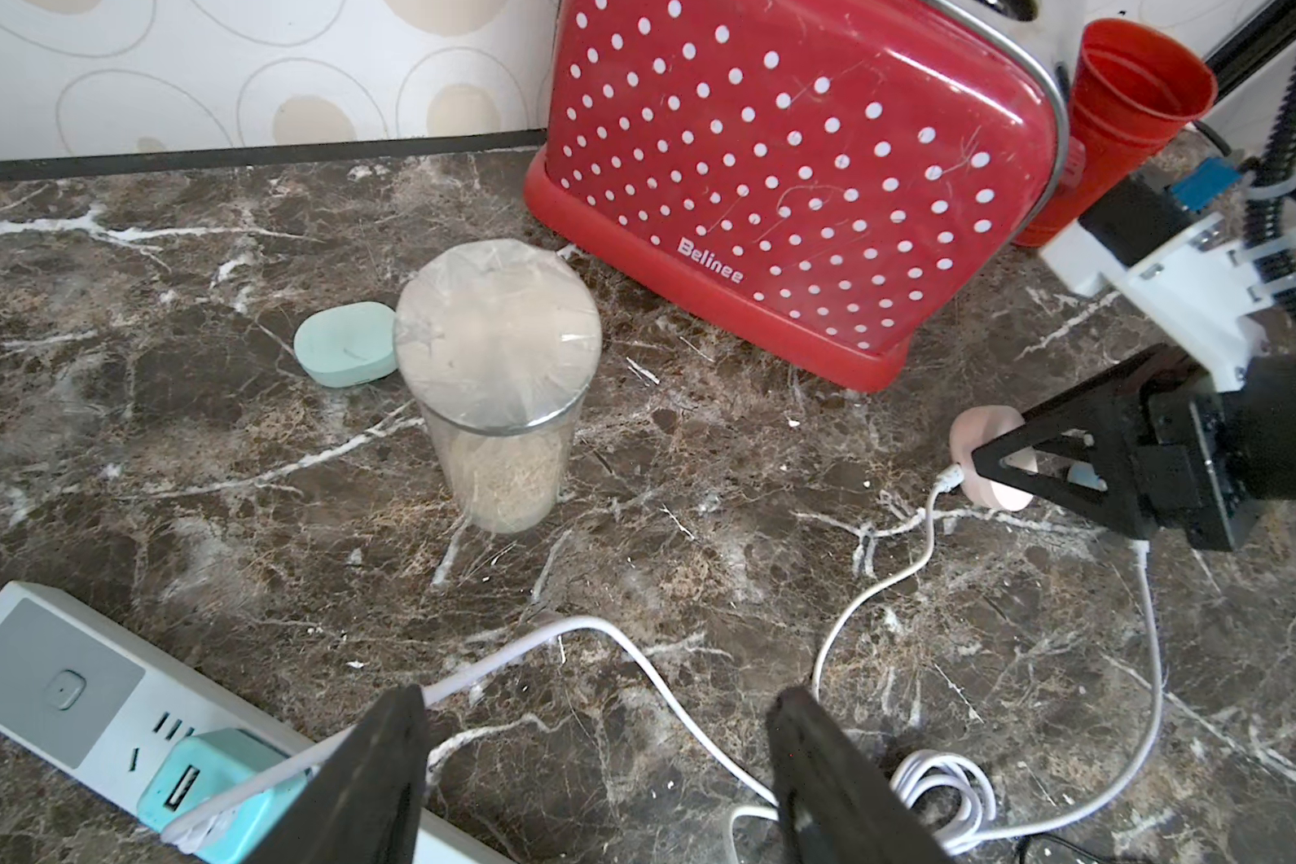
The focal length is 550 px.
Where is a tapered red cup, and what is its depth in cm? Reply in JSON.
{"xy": [1126, 116], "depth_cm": 35.5}
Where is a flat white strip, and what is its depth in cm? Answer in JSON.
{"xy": [37, 685], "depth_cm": 22.8}
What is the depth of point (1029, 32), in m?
0.218
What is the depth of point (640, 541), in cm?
31.6
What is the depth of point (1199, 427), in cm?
21.9
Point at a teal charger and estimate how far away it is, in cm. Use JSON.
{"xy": [198, 793], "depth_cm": 18.5}
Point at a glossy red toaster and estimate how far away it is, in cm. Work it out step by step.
Location: (790, 177)
Opposite edges: (550, 109), (1058, 170)
Apparent span = √((1058 - 550)² + (170 - 109)²) = 512 px
Real span ≈ 24.4 cm
Depth = focal length × real span / apparent span = 550 × 24.4 / 512 = 26.2 cm
